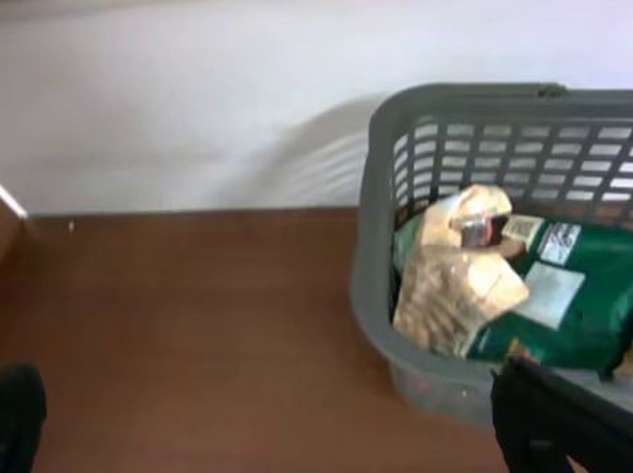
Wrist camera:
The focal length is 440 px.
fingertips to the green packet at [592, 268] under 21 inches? yes
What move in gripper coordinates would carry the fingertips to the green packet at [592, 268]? 11.4 inches right, 5.5 inches down, 11.0 inches forward
